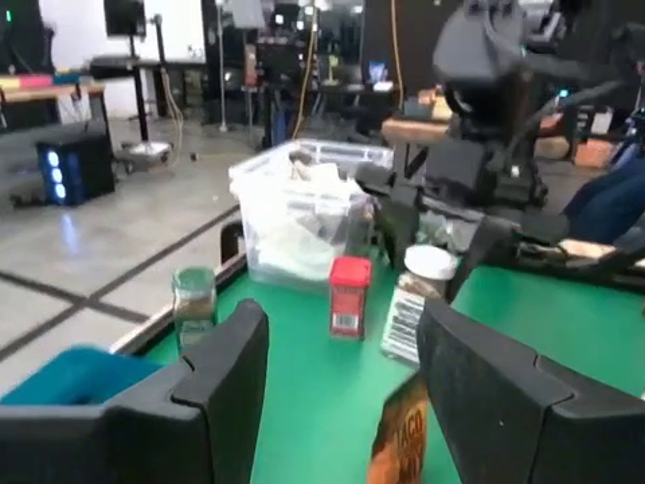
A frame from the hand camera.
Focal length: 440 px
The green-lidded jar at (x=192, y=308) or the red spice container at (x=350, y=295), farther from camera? the red spice container
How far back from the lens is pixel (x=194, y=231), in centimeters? 297.5 cm
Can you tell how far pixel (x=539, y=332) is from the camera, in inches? 22.7 in
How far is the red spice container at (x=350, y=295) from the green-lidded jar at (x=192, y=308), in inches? 7.3 in
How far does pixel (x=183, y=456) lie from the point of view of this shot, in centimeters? 5.0 cm
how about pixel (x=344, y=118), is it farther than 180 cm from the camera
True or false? true
